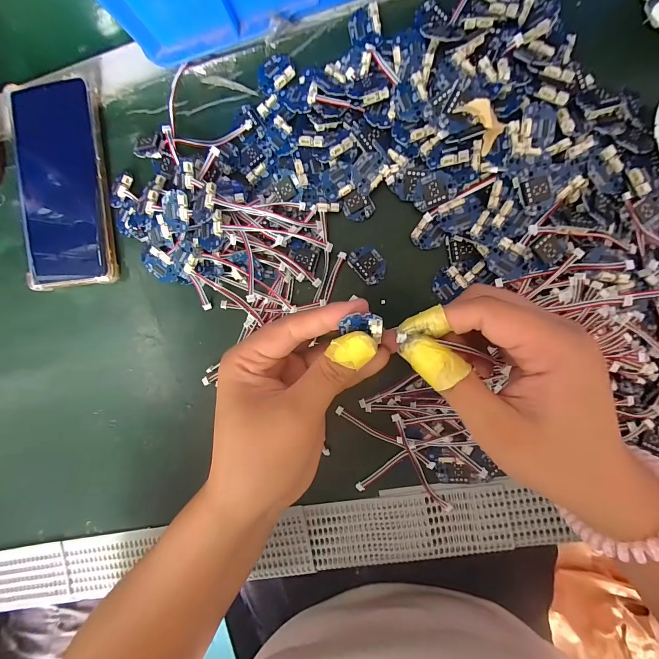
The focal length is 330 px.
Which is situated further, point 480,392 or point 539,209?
point 539,209

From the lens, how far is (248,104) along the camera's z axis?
259mm

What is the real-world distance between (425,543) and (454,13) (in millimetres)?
383

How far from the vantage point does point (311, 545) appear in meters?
0.262

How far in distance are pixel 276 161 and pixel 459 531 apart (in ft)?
1.026

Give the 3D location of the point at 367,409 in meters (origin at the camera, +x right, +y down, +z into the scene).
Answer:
(0.029, 0.061, 0.255)

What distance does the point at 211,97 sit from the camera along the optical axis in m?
0.266

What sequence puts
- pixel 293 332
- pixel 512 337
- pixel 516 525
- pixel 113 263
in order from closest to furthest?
pixel 512 337 < pixel 293 332 < pixel 516 525 < pixel 113 263

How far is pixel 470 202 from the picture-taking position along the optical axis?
232 millimetres

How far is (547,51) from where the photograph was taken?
21.4cm

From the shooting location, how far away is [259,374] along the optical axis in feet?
0.569

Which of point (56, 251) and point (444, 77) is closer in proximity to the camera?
point (444, 77)

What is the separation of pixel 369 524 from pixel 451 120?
296 mm

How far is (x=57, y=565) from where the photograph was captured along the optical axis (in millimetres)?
288

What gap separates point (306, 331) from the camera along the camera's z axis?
0.170m

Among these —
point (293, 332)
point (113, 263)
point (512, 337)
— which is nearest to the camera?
point (512, 337)

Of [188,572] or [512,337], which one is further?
[188,572]

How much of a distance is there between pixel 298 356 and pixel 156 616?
0.167 meters

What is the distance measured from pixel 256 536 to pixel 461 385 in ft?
0.458

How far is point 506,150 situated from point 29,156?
42.9 centimetres

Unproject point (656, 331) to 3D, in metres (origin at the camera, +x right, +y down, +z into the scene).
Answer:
(0.217, 0.001, 0.221)

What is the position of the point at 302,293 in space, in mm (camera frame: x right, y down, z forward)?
(-21, -28, 263)

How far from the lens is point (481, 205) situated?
0.754ft
